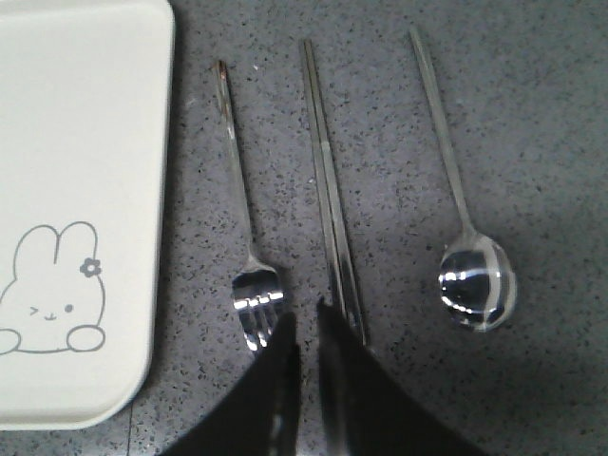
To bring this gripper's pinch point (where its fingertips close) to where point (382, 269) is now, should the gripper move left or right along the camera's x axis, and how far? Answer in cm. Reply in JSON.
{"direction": "right", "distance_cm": 3.9}

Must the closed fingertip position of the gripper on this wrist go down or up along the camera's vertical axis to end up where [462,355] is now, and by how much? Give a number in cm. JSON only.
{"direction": "down", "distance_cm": 3.5}

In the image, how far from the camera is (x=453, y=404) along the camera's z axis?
8.68 inches

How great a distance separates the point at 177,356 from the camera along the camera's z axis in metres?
0.240

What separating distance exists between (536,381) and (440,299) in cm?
5.5

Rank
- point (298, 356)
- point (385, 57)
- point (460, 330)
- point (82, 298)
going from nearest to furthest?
1. point (298, 356)
2. point (460, 330)
3. point (82, 298)
4. point (385, 57)

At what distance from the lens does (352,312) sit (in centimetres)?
23.7

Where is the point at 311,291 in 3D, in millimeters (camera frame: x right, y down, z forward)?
(5, 39, 244)

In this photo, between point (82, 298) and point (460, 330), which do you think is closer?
point (460, 330)

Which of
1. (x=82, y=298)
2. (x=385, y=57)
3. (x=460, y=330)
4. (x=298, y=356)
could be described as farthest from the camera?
(x=385, y=57)

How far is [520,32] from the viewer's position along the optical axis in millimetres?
282

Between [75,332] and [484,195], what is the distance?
228mm

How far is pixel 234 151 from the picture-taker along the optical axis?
0.269 metres

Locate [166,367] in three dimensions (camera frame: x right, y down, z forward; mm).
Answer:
(-68, 76, 238)

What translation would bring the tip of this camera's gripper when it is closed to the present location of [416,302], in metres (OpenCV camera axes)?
(0.055, 0.011, 0.121)

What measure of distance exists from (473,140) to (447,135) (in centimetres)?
1.5

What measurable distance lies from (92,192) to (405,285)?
0.184 m

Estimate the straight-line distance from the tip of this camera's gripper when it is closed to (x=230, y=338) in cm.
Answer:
13.3

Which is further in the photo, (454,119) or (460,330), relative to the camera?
(454,119)

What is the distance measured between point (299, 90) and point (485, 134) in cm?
11.0

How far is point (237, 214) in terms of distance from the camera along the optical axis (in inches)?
10.30

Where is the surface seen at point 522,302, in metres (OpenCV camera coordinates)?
(0.109, 0.042, 0.233)

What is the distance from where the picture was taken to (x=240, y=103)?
0.285 meters

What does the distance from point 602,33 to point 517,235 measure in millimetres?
138

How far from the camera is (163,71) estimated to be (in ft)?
0.964

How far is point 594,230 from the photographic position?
0.788 ft
